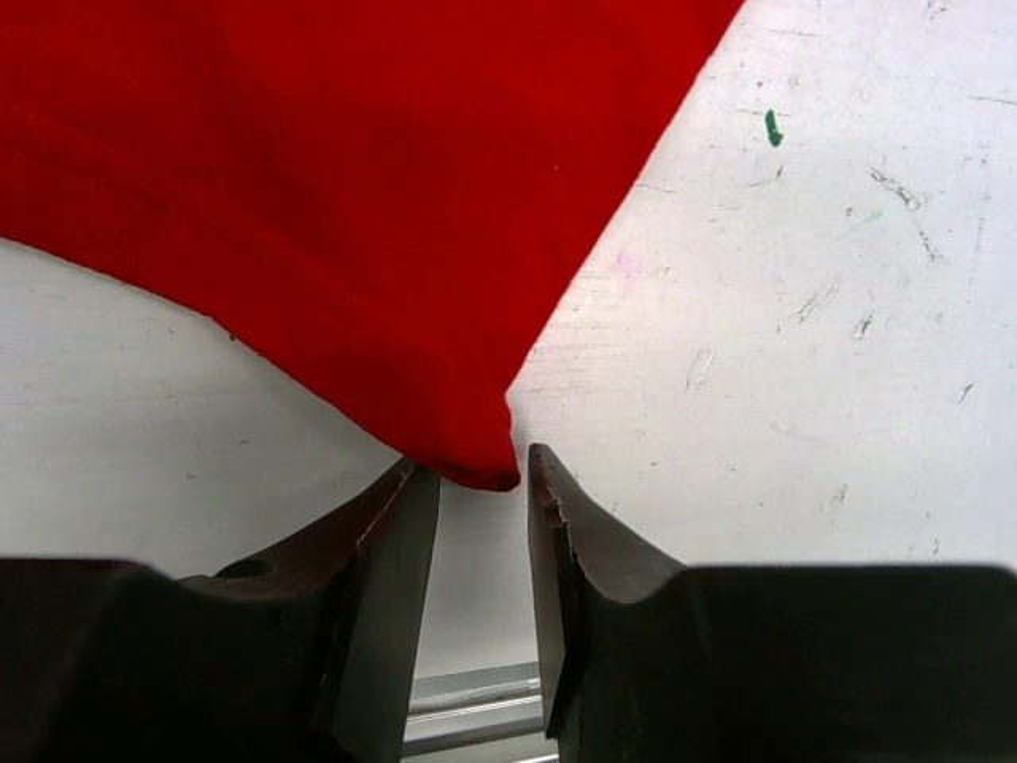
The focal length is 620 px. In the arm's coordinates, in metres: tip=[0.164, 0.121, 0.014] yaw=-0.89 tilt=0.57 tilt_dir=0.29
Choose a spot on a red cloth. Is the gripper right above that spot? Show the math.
Red cloth: at (375, 183)
Spot straight below the gripper: (482, 459)
Gap right in the image: about -0.021 m
Gap up in the image: about 0.062 m
Image right, in the arm's axes = (cos(yaw), sin(yaw)) = (cos(-0.89), sin(-0.89)) = (0.629, -0.777)
Image up, in the arm's axes = (-sin(yaw), cos(yaw)) = (0.777, 0.629)
Move = gap right * image right + gap up * image up = -0.021 * (0.629, -0.777) + 0.062 * (0.777, 0.629) = (0.035, 0.055) m
New position = tip + move = (0.164, 0.121) + (0.035, 0.055) = (0.199, 0.176) m
Distance to move = sqrt(0.035^2 + 0.055^2) = 0.065 m
Lined up (within 0.02 m)? 0.065 >= 0.02, so no
